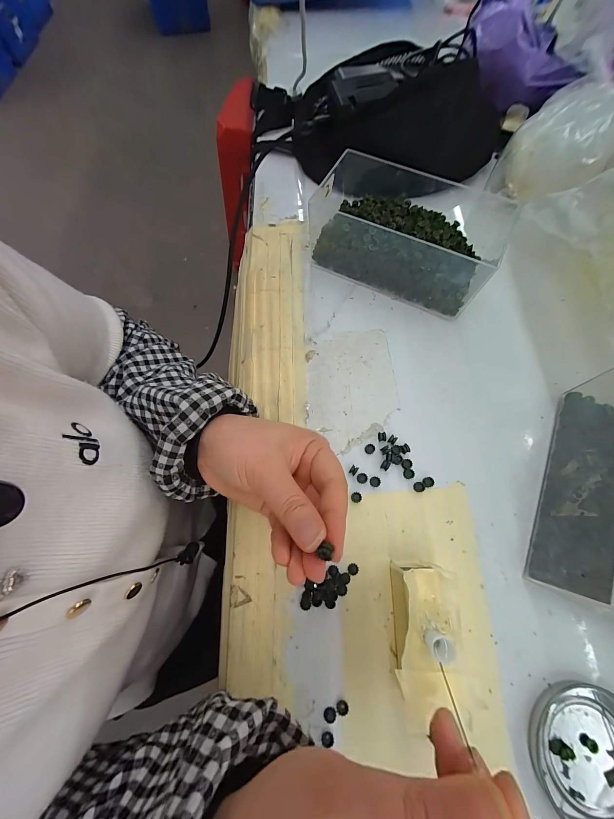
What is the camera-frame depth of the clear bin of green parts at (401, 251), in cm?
30.5
